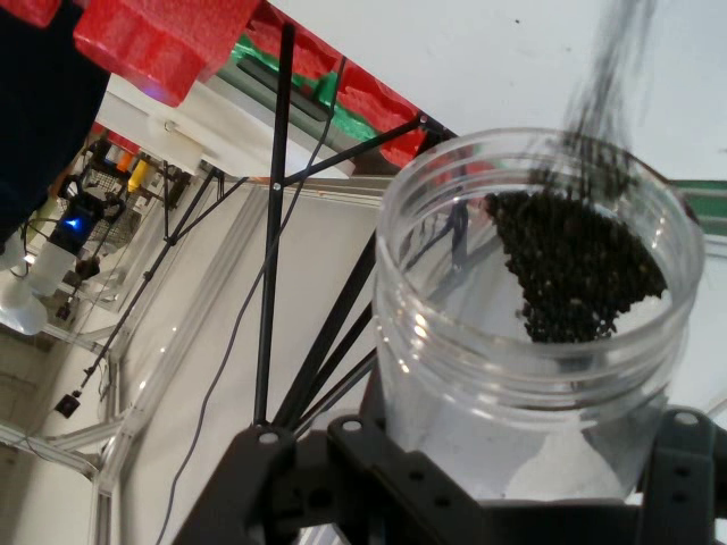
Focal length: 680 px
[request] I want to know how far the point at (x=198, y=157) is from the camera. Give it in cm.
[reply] 214.6 cm.
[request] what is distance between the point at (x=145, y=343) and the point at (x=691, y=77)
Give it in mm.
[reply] 3352 mm.
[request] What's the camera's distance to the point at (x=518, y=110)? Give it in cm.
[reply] 56.8 cm.
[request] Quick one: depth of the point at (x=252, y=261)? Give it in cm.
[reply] 261.1 cm.
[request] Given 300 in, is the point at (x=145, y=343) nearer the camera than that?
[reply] Yes.
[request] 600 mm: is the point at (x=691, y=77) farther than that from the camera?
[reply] No.
